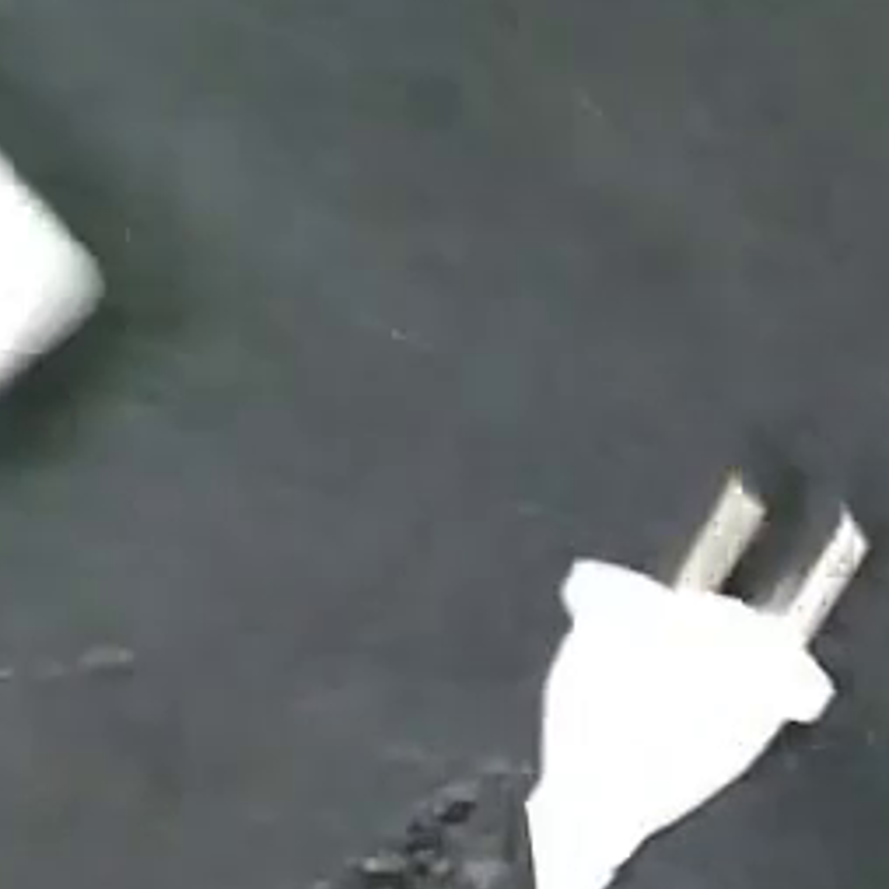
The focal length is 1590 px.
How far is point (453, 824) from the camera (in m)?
0.117
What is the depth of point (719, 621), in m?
0.153
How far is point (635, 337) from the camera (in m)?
0.146
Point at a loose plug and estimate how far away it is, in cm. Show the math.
Pixel: (680, 687)
Endpoints: (568, 577), (739, 776)
Size in the image = √((739 - 568)² + (776 - 577)²) = 262 px
Real size ≈ 2.7 cm
Distance from the camera = focal length × real size / size in the image = 1590 × 2.7 / 262 = 16.4 cm
